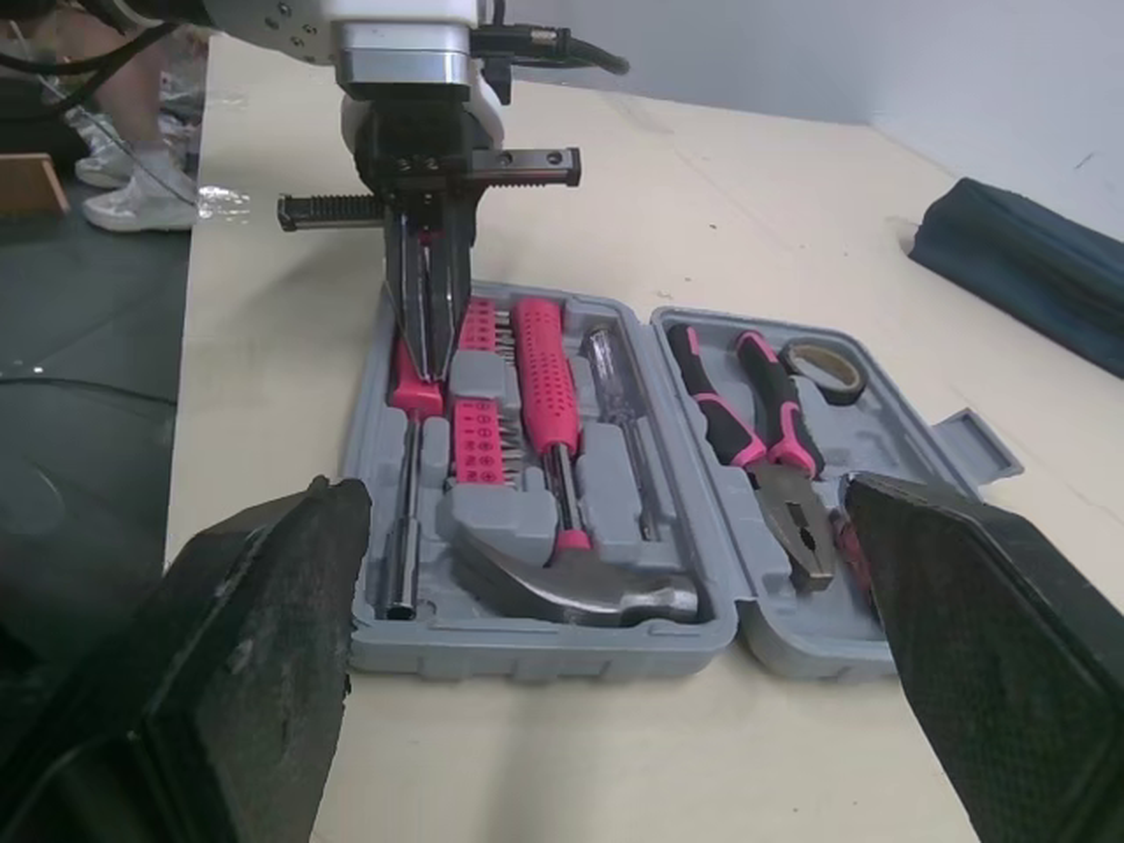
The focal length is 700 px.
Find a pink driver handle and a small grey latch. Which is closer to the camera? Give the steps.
Pink driver handle: pixel (548, 390), depth ≈ 27.5 cm
Small grey latch: pixel (970, 439), depth ≈ 31.0 cm
Comparison: 27.5 < 31.0
Closer: pink driver handle
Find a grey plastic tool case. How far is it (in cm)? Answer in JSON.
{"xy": [810, 636], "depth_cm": 22.5}
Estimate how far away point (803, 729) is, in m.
0.208
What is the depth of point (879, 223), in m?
0.622
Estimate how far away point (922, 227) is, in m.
0.564
